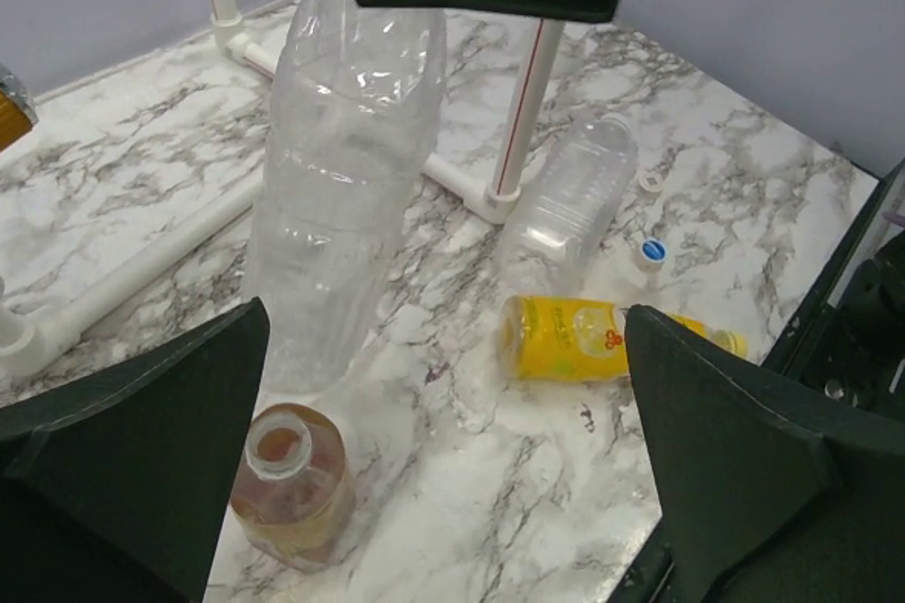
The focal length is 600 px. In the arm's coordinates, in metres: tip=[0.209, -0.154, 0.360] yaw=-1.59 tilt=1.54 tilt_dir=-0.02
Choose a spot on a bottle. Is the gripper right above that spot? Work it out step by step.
Bottle: pixel (356, 95)
Going straight down, the gripper lands at: (397, 569)
Gap right in the image ≈ -0.029 m
Gap up in the image ≈ 0.072 m
Image right, in the arm's axes = (cos(yaw), sin(yaw)) = (cos(-1.59), sin(-1.59)) = (-0.019, -1.000)
Image up, in the arm's axes = (-sin(yaw), cos(yaw)) = (1.000, -0.019)
Move = gap right × image right + gap up × image up = -0.029 × (-0.019, -1.000) + 0.072 × (1.000, -0.019) = (0.073, 0.028) m
New position = tip + move = (0.209, -0.154) + (0.073, 0.028) = (0.282, -0.126) m
Length of the move = √(0.073² + 0.028²) = 0.078 m
Lined up (within 0.02 m)? 0.078 ≥ 0.02, so no
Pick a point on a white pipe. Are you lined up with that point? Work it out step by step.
White pipe: pixel (548, 31)
Going straight down, the gripper lands at: (397, 569)
Gap right in the image ≈ 0.076 m
Gap up in the image ≈ 0.304 m
Image right, in the arm's axes = (cos(yaw), sin(yaw)) = (cos(-1.59), sin(-1.59)) = (-0.019, -1.000)
Image up, in the arm's axes = (-sin(yaw), cos(yaw)) = (1.000, -0.019)
Move = gap right × image right + gap up × image up = 0.076 × (-0.019, -1.000) + 0.304 × (1.000, -0.019) = (0.303, -0.082) m
New position = tip + move = (0.209, -0.154) + (0.303, -0.082) = (0.512, -0.236) m
Length of the move = √(0.303² + (-0.082)²) = 0.314 m
Lined up (within 0.02 m)? 0.314 ≥ 0.02, so no
